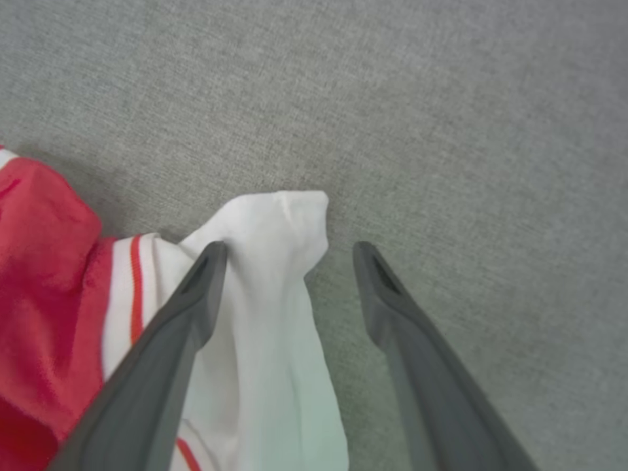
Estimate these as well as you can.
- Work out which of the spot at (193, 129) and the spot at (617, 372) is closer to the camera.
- Going with the spot at (193, 129).
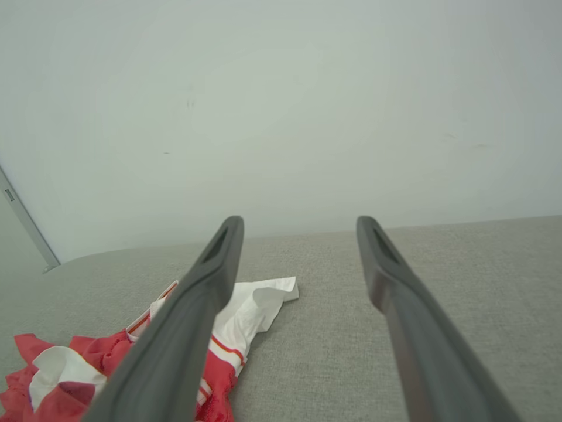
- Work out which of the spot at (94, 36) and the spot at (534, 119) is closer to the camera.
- Going with the spot at (534, 119).
